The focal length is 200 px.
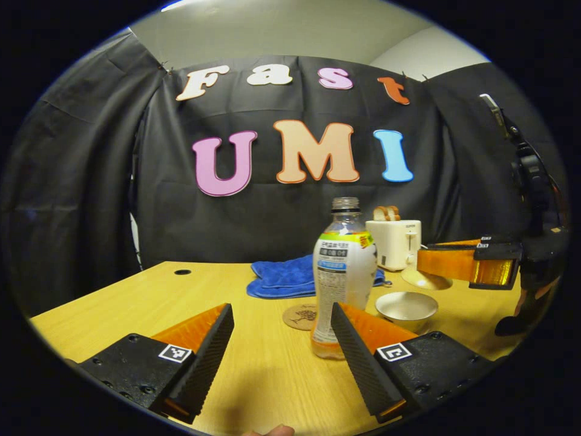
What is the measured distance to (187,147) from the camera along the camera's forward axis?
2.294 ft

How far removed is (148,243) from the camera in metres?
0.64

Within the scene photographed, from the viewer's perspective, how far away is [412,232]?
0.50m

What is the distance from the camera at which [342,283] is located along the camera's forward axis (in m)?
0.16

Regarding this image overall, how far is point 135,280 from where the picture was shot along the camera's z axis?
40.0cm

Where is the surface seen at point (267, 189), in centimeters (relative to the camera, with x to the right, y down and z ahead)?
(-9.1, -12.6, 74.8)

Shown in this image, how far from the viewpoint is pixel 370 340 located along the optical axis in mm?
82

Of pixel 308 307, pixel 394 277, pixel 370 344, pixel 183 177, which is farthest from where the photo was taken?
pixel 183 177

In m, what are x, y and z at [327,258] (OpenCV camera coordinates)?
(0.033, 0.042, 0.169)

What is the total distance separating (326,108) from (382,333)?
97.8 cm

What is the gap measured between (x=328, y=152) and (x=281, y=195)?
28.8 cm

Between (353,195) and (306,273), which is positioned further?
(353,195)

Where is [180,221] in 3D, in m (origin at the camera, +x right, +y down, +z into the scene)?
(-0.438, 0.013, 0.686)

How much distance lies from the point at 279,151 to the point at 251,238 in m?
0.42

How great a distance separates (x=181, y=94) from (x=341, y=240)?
3.661 feet

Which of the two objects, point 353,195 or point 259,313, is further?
point 353,195

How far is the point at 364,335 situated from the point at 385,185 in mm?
851

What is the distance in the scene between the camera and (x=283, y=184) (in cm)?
75.5

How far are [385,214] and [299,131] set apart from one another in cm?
51.3

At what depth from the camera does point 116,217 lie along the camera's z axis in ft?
1.78

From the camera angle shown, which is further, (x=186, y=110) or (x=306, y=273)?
(x=186, y=110)

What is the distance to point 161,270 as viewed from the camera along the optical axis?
1.712 feet

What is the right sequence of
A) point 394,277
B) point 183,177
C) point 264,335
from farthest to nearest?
point 183,177 → point 394,277 → point 264,335
